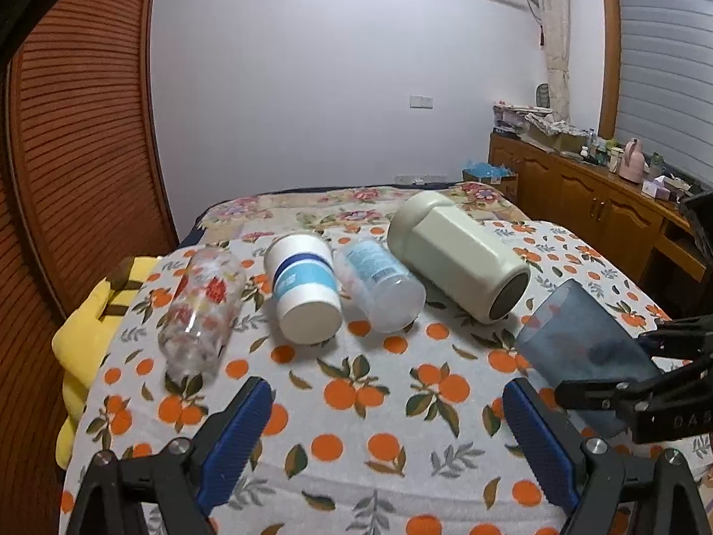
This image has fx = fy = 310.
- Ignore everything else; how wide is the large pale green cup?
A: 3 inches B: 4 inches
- A
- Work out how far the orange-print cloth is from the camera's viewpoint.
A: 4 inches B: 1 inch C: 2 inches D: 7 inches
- D
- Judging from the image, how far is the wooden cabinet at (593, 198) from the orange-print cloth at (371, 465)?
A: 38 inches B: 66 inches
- B
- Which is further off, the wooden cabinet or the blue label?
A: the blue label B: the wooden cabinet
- B
